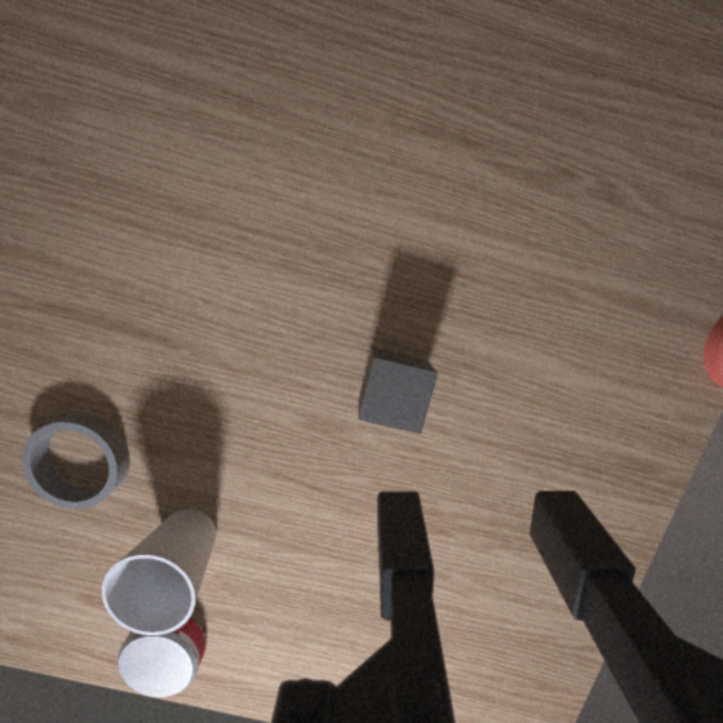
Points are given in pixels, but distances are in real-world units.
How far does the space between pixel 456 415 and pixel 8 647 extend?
572 mm

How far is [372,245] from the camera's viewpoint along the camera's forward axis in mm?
389

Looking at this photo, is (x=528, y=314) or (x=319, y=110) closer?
(x=319, y=110)

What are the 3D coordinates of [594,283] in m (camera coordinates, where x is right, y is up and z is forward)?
(0.225, 0.075, 0.399)

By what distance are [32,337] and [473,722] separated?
65.5 cm

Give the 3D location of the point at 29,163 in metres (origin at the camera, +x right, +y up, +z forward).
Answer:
(-0.299, 0.179, 0.372)

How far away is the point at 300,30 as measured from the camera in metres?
0.354

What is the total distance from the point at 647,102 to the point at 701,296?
0.187 metres

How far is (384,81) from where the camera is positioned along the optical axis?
0.362 meters

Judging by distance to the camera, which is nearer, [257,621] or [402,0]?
[402,0]

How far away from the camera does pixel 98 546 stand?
1.469ft

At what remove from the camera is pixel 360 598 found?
0.464 m

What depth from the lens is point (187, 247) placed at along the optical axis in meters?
0.388

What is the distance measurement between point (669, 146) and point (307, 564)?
1.789 ft

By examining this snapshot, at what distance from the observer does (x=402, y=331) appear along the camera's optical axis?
1.330 ft

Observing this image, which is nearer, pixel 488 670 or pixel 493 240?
pixel 493 240

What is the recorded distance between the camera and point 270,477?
1.424ft
